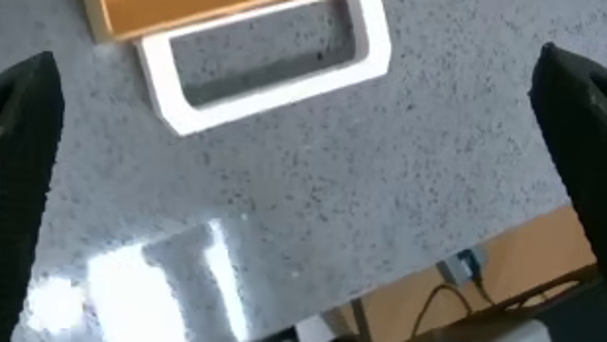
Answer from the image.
At what distance from the camera does the point at (329, 307) appear (cm)? Number only.
Answer: 42.2
How long would a straight line from the point at (144, 130) to the point at (494, 120) be (cm)? Number only.
Answer: 25.1
Can you estimate how far the point at (539, 248) is from the point at (348, 215) (cm)? Number only.
Answer: 129.6
Determine whether the point at (144, 130) is positioned at a distance of less than 80 centimeters from the camera.
Answer: Yes.
camera to the point at (494, 120) distance pls
Give it in cm. Number only.
Answer: 46.4
Guess how far the point at (568, 160) is from the lens. Give it in cm. Number only.
Answer: 11.0
Camera distance of the point at (348, 215) (cm)? Number only.
Answer: 42.1
What's the depth of the point at (277, 191) in this frame (cm)? Number only.
Answer: 39.7
